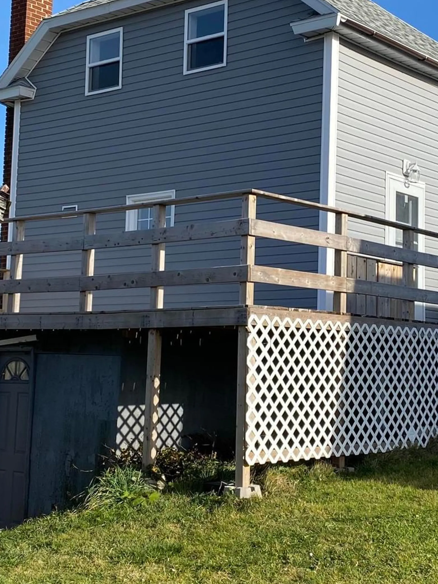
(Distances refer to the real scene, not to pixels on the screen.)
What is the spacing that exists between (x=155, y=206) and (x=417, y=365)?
12.2 feet

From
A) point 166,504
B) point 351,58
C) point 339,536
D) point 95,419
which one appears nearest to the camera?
point 339,536

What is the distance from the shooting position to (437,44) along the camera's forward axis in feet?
56.5

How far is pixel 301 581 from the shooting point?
6.21 m

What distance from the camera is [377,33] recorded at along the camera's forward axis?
41.7 feet

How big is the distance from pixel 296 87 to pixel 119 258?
4355 millimetres

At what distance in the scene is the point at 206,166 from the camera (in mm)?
14287

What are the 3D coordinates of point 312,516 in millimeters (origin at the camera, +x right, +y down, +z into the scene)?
(786, 1872, 7659)

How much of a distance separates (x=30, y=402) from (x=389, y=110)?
6861 mm

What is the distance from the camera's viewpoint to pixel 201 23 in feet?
48.0

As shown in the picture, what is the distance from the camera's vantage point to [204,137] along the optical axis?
14.4m

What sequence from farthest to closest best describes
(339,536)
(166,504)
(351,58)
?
(351,58), (166,504), (339,536)

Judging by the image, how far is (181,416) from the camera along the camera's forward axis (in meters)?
10.9

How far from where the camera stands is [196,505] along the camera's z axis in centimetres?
828

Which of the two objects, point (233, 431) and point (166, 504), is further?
point (233, 431)

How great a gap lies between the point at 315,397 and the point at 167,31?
8.19 m

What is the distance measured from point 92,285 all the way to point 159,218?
121 cm

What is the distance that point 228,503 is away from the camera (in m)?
8.14

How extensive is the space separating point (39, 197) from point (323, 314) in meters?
8.80

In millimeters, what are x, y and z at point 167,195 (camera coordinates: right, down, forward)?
(-840, -1589, 14885)

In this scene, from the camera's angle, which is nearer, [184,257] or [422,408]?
[422,408]

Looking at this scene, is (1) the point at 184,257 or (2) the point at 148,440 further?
(1) the point at 184,257

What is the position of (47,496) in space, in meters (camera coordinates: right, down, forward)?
(-2.04, 2.44, 11.20)
